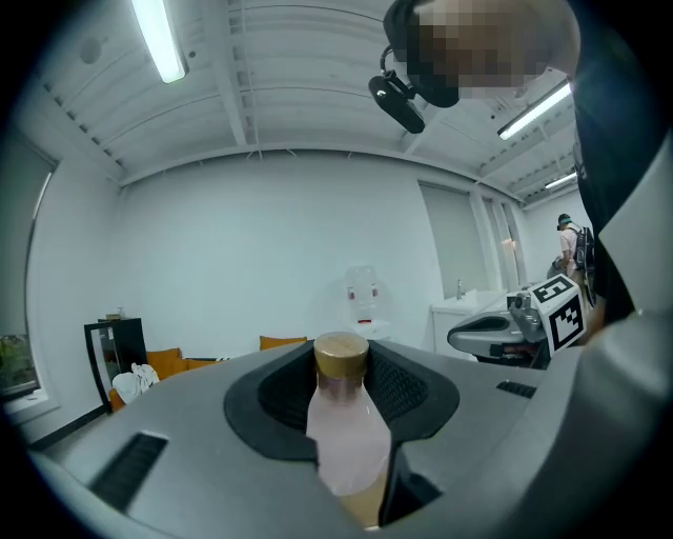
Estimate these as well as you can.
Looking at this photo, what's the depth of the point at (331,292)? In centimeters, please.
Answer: 154
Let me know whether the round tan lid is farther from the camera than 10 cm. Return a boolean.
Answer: False
